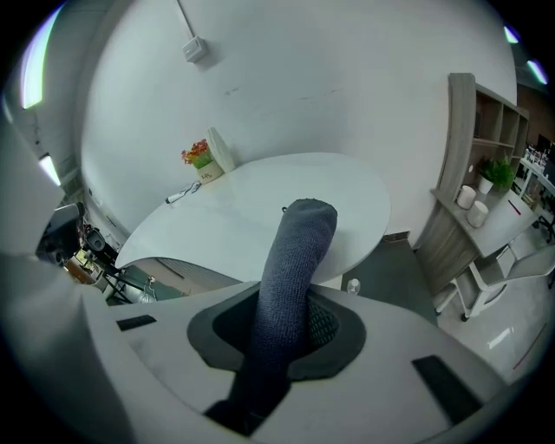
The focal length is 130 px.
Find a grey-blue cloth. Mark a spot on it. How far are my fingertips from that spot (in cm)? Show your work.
Where the fingertips would meet: at (271, 280), depth: about 10.7 cm
Grey-blue cloth: at (309, 222), depth: about 10.5 cm
Ahead = object depth - fingertip depth = 10.5 - 10.7 = -0.2 cm
Right of the fingertips: about 3.1 cm
Down from the fingertips: about -5.0 cm
Straight-line distance = sqrt(ahead^2 + right^2 + down^2) = sqrt((-0.2)^2 + 3.1^2 + (-5.0)^2) = 5.9 cm
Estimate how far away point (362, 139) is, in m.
0.435
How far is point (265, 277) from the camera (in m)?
0.088
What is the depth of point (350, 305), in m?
0.063
